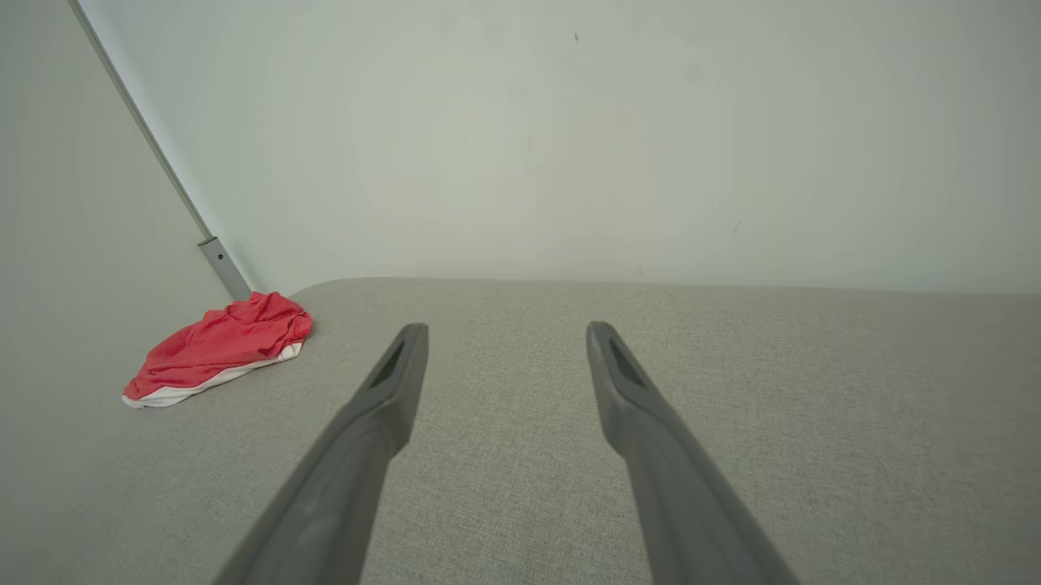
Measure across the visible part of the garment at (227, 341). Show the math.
Actual size ≈ 21.0 cm
Endpoints: (130, 380), (306, 311)
Size in pixels = sqrt((306 - 130)^2 + (380 - 311)^2) = 189 px
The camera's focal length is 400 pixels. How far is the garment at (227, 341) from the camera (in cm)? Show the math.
Distance = focal length * actual size / size in pixels = 400 * 21.0 / 189 = 44.4 cm
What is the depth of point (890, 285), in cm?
45.0
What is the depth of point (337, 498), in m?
0.062
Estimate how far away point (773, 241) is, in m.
0.479
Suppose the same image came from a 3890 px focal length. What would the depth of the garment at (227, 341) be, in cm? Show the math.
Distance = focal length * actual size / size in pixels = 3890 * 21.0 / 189 = 432.2 cm
